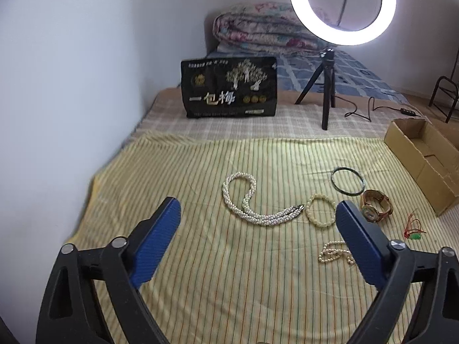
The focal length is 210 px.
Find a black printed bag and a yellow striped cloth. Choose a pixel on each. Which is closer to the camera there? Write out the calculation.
Black printed bag: pixel (228, 91), depth: about 48.6 cm
Yellow striped cloth: pixel (222, 267), depth: about 22.9 cm
Compare the depths: 22.9 < 48.6
Closer to the camera: yellow striped cloth
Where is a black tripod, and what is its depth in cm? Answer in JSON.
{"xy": [328, 80], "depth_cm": 47.6}
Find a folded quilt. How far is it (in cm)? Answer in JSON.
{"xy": [265, 30], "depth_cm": 105.5}
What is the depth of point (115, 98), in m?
0.374
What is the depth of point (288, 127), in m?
0.486
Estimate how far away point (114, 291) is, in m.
0.040
